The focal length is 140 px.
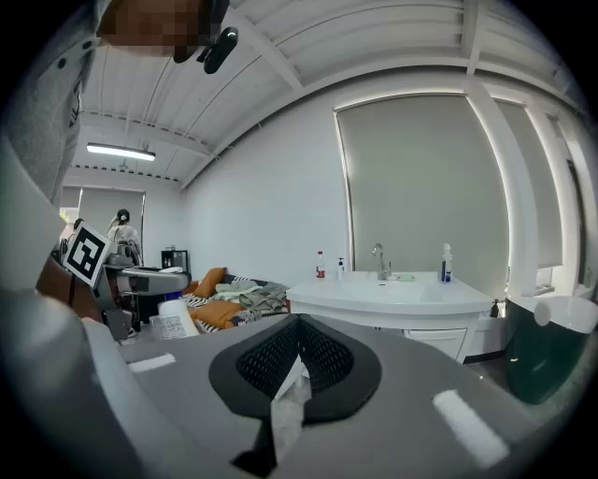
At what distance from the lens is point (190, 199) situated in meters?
2.83

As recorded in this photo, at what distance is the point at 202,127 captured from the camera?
1565 mm

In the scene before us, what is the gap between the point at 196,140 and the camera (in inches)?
70.65

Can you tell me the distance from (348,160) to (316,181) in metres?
0.40

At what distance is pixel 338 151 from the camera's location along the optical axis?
1123 mm

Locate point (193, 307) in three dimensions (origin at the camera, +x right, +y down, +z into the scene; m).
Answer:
(-1.176, 0.729, 1.292)

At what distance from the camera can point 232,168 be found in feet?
6.29

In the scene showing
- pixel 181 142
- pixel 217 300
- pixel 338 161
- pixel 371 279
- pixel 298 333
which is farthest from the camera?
pixel 181 142

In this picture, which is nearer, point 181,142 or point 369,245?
point 369,245

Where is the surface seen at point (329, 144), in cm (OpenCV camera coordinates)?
(28.9, -92.3, 116.4)

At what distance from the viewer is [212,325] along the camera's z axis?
0.95 m

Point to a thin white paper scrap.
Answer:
[288, 404]

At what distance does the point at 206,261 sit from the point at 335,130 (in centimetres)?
275.6

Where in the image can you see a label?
[171,326]

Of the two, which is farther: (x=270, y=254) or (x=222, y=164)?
(x=222, y=164)

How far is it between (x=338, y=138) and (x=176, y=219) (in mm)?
3847

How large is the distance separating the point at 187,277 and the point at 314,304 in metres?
0.62

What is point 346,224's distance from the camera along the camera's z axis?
1119mm

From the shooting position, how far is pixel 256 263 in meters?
1.61
